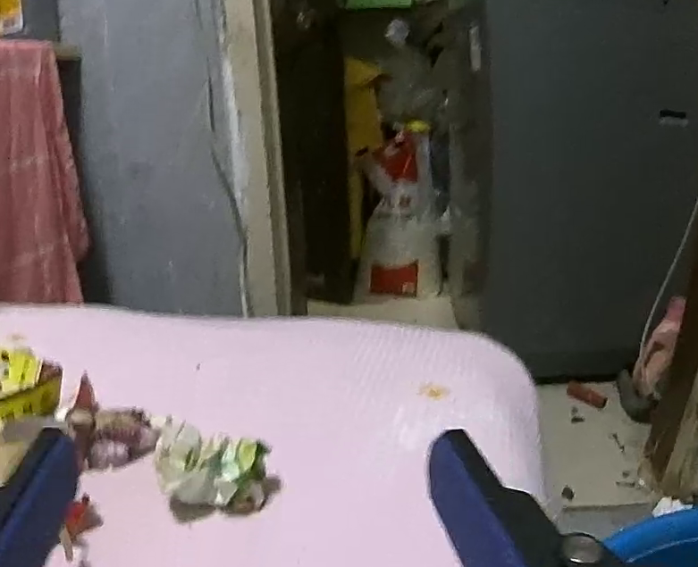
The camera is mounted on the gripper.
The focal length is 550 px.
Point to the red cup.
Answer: I can't tell, because I don't see any red cup.
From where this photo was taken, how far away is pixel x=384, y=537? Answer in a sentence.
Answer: I'd estimate 18.0 cm.
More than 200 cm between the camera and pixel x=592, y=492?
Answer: No
